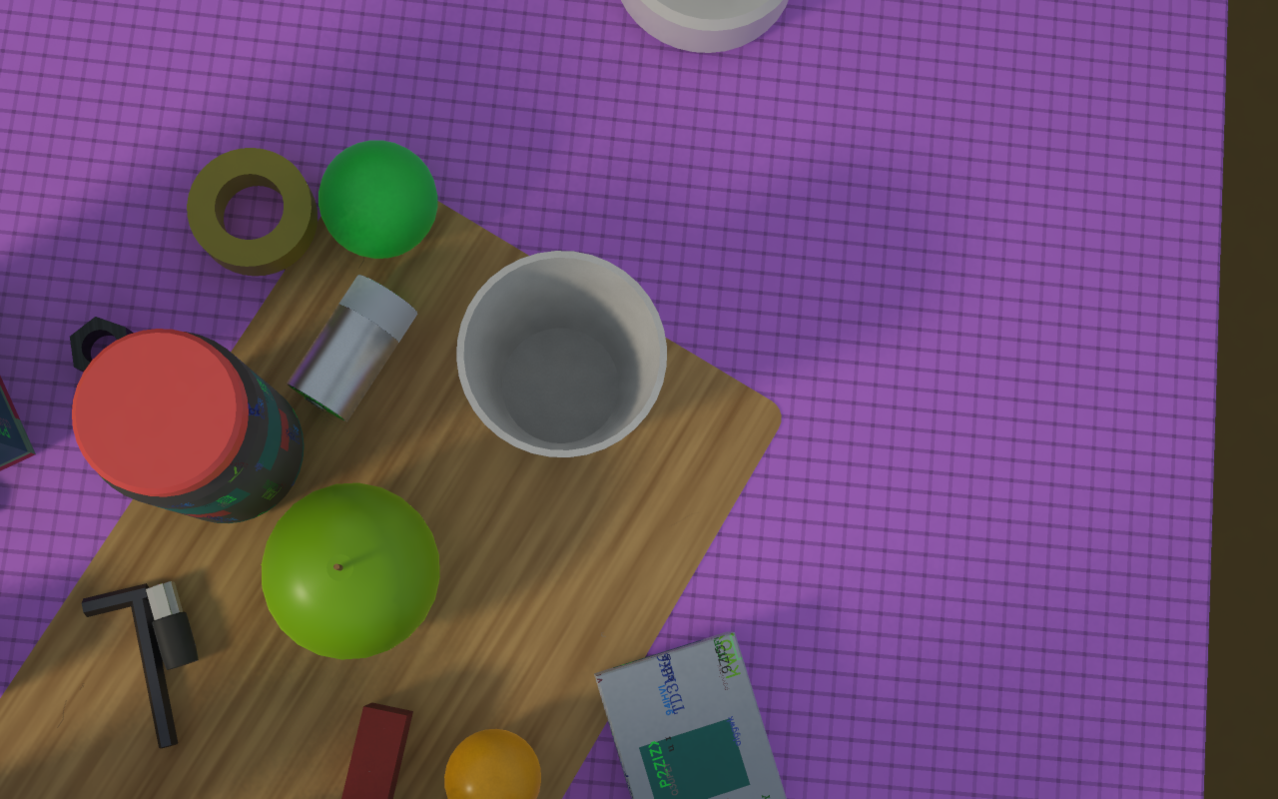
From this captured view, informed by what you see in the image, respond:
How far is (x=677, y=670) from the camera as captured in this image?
0.644 m

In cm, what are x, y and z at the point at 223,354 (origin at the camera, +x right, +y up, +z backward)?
(-16.5, 1.8, -56.8)

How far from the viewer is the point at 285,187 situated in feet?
2.221

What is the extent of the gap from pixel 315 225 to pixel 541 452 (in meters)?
0.182

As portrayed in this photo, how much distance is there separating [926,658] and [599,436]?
0.192 metres

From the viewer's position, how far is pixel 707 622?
0.678 m

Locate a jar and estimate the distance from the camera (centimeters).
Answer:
(187,427), 54.5 centimeters

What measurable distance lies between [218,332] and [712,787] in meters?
0.314

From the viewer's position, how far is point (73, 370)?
0.677 m

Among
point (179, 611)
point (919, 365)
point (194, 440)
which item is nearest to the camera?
point (194, 440)

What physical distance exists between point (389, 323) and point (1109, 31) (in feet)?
1.298

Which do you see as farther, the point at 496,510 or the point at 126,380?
the point at 496,510

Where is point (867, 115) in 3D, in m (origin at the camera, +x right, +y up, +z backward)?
(0.115, 0.143, -0.721)

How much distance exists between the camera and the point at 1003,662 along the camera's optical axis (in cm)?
68.4

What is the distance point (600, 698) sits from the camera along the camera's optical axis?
0.669 metres

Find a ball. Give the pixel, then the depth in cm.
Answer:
[377, 199], 64.3 cm

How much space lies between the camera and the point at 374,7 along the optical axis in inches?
28.10

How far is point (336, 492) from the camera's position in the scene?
2.037 ft

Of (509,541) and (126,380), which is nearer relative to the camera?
(126,380)
